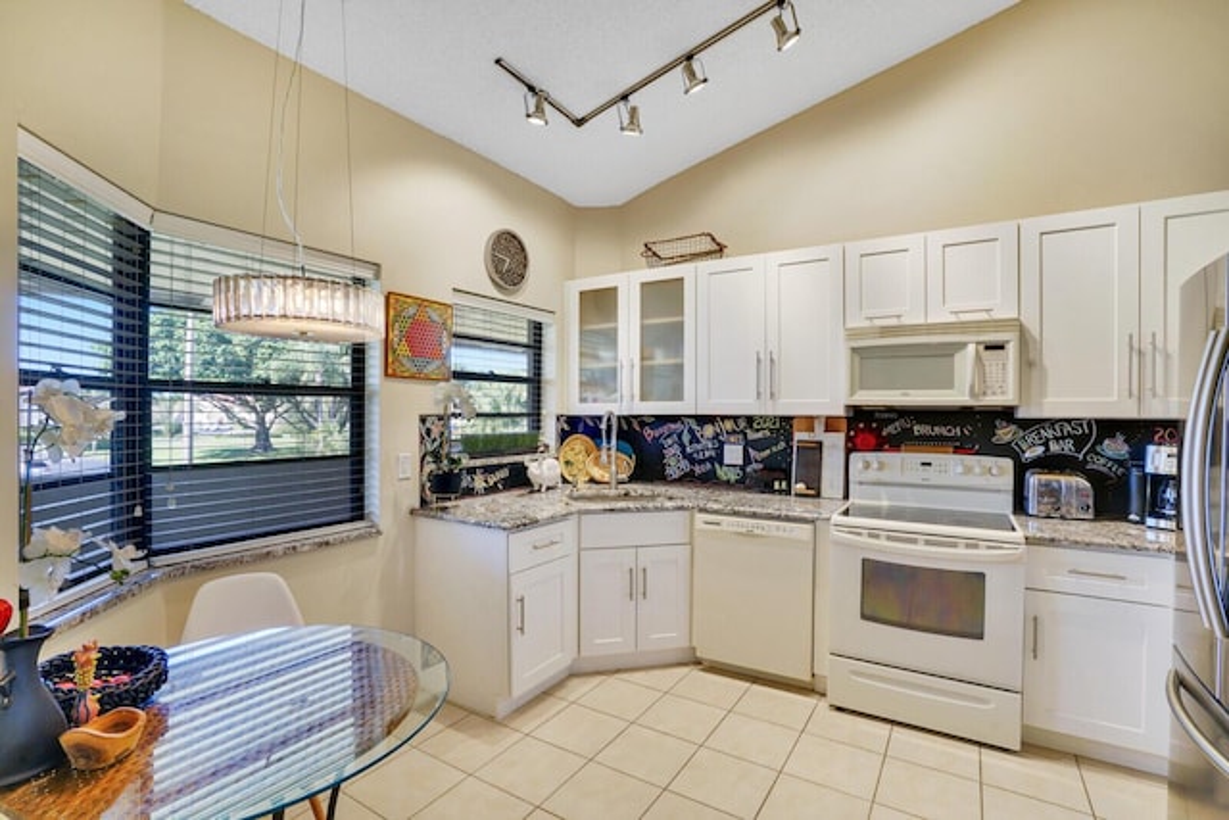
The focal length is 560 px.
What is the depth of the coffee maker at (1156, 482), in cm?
233.6
